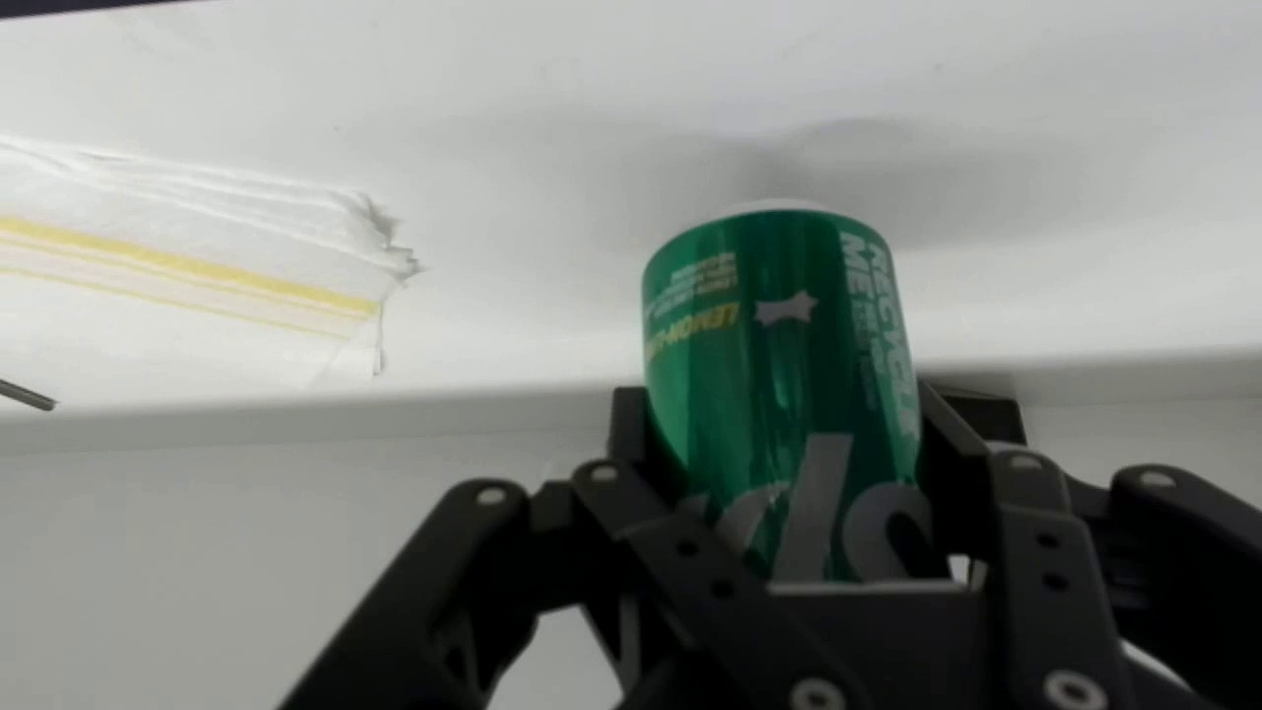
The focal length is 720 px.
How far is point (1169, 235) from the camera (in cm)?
23.3
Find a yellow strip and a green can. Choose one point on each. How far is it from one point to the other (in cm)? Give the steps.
Yellow strip: at (208, 269), depth ≈ 23.7 cm
Green can: at (777, 358), depth ≈ 13.2 cm
Offset in the image plane ≈ 16.9 cm
Depth offset = 23.7 − 13.2 = 10.5 cm
Total distance = √(offset in the image plane² + depth offset²) = √(16.9² + 10.5²) = 19.9 cm
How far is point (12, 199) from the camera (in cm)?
19.8
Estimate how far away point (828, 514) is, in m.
0.122
